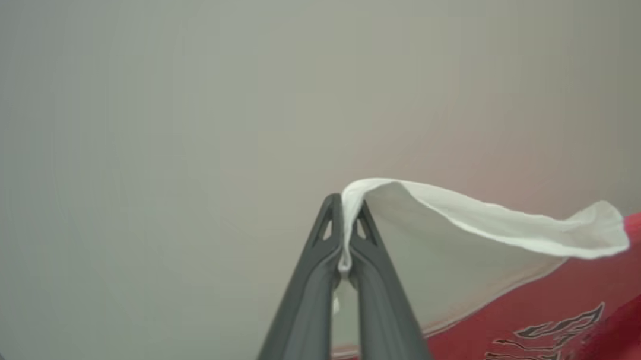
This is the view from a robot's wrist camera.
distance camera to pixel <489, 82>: 11.5 inches
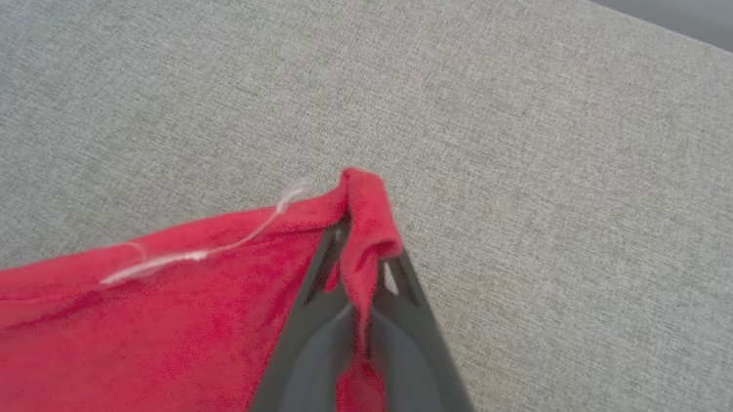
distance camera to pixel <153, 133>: 8.0 inches
